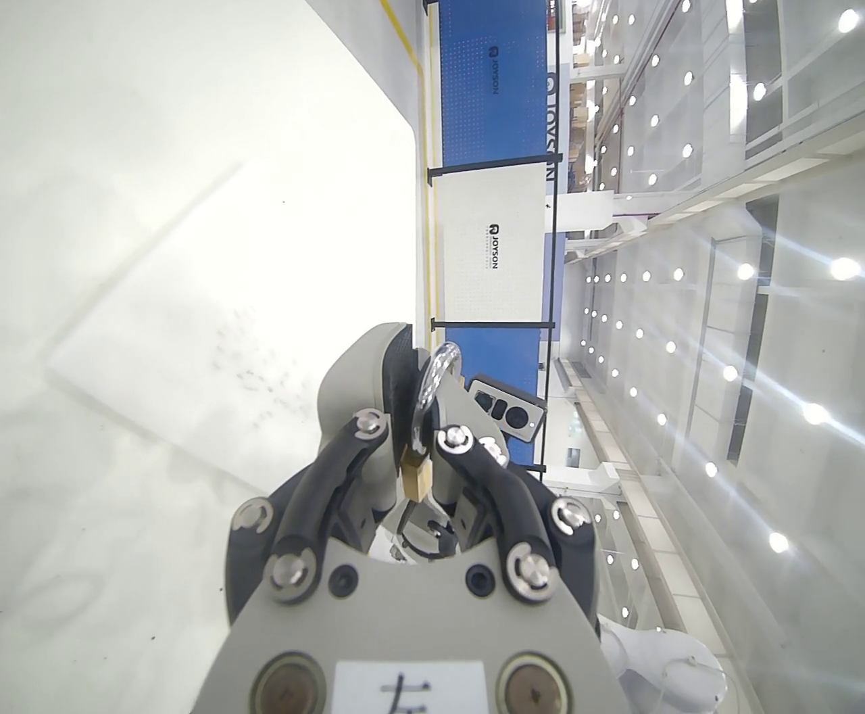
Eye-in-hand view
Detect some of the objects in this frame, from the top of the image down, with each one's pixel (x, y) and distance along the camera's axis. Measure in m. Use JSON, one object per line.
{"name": "blue partition panel", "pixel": [494, 53], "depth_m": 2.411}
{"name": "white partition panel", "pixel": [490, 222], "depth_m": 2.803}
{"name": "blue partition panel", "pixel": [509, 356], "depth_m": 3.018}

